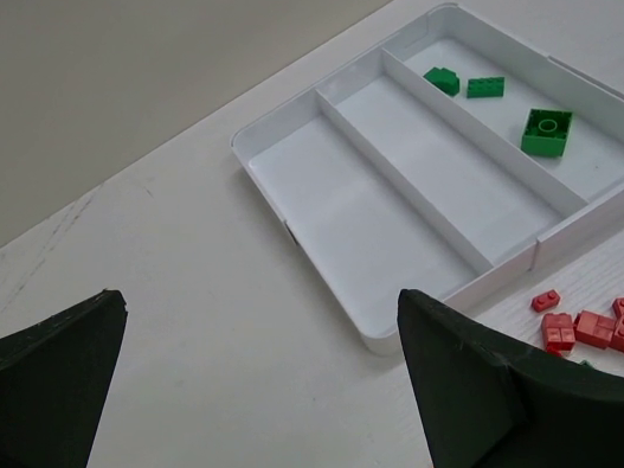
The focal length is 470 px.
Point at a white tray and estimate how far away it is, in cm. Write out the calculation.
Position in the image: (403, 184)
Endpoints: (306, 253), (586, 75)
Size in pixels = √((586 − 306)² + (253 − 75)²) = 332 px
Actual size ≈ 26.7 cm
Distance from the camera = focal length × actual size / size in pixels = 470 × 26.7 / 332 = 37.8 cm
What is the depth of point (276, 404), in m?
0.348
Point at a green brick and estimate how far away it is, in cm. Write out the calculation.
Position in the image: (547, 129)
Endpoints: (541, 155), (550, 110)
Size in pixels = √((550 − 541)² + (155 − 110)²) = 46 px
Actual size ≈ 3.8 cm
Distance from the camera = focal length × actual size / size in pixels = 470 × 3.8 / 46 = 38.8 cm
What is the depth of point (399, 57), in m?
0.486
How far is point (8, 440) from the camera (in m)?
0.088
